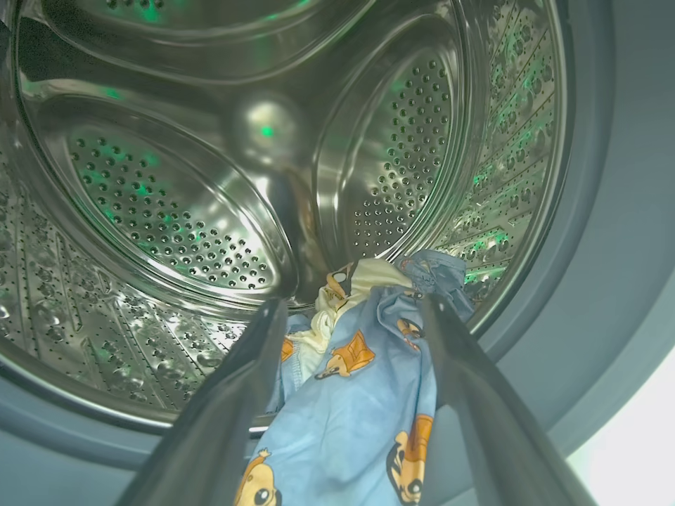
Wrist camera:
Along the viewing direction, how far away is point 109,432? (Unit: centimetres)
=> 18.4
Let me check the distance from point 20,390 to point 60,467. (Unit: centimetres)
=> 4.0
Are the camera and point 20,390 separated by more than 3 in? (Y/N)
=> Y
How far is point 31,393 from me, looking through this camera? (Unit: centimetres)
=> 16.7
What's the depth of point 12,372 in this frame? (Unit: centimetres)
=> 16.5
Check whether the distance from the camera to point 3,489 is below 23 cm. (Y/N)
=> Y
